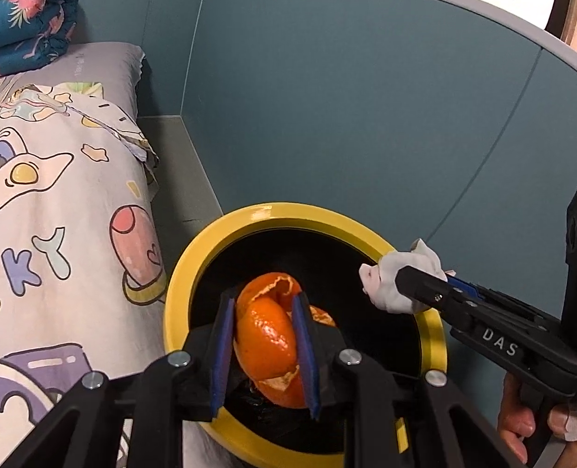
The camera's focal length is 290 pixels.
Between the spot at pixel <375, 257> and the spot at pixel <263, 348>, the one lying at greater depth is the spot at pixel <375, 257>.
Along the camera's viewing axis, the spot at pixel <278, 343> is 4.0 in out.
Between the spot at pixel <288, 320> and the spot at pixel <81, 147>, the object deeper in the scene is the spot at pixel <81, 147>.
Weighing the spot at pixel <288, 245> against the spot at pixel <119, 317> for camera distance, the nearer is the spot at pixel <119, 317>.
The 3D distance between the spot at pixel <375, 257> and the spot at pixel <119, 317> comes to 11.1 in.
